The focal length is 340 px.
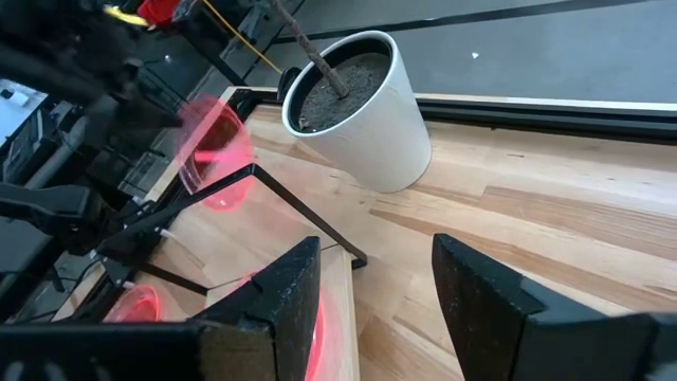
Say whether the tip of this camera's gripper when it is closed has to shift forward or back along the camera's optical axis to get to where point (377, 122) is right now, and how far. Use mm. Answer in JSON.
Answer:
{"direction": "forward", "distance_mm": 195}

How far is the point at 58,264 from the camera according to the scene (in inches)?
32.57

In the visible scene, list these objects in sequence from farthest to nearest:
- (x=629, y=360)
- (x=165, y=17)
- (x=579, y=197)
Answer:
(x=165, y=17), (x=579, y=197), (x=629, y=360)

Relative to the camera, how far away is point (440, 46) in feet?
6.343

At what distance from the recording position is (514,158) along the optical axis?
343mm

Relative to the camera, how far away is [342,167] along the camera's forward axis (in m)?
0.370

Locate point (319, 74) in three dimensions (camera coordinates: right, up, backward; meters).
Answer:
(-0.027, 0.131, -0.381)

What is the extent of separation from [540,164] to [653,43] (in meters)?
1.452

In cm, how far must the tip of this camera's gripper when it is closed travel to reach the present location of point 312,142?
22.3

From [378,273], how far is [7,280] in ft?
2.982

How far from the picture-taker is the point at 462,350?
8.4 centimetres

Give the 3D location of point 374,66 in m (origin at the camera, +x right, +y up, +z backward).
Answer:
(0.030, 0.125, -0.339)

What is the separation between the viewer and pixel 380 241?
378 mm

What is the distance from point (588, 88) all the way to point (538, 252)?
1.372m

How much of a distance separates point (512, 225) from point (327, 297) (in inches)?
7.18

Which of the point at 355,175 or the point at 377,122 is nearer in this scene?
the point at 377,122

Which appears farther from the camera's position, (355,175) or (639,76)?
(639,76)

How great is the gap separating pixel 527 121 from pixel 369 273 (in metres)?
0.225

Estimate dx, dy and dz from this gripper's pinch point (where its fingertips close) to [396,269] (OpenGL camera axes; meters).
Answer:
(0.042, -0.060, -0.241)

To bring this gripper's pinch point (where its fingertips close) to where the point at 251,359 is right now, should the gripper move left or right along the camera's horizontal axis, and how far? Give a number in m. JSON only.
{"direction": "left", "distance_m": 0.024}

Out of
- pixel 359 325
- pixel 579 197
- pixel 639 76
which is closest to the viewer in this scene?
pixel 579 197

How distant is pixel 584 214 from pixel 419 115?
175mm

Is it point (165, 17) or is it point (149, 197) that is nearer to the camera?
point (149, 197)

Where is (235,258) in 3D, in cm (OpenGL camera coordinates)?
(-15.8, -9.7, -49.5)

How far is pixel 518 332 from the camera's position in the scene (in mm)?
61

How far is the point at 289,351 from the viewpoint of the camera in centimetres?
6.9

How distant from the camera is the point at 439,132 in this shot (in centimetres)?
41.3
